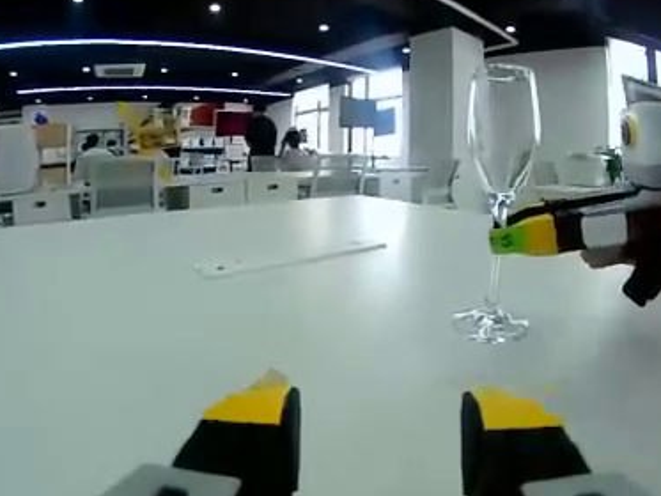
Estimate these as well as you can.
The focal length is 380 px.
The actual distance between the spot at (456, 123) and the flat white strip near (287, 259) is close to 4183 millimeters.
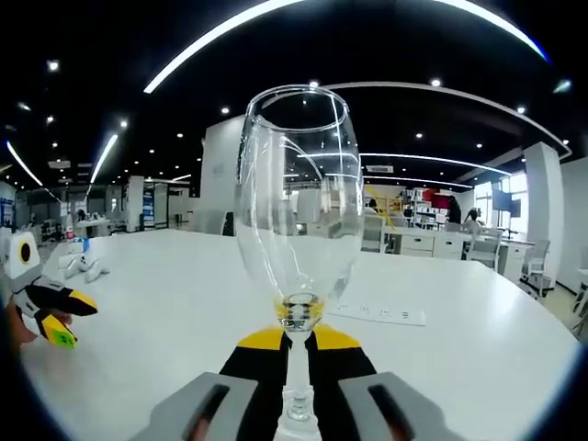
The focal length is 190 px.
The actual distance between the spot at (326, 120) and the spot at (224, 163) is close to 3008 millimeters.
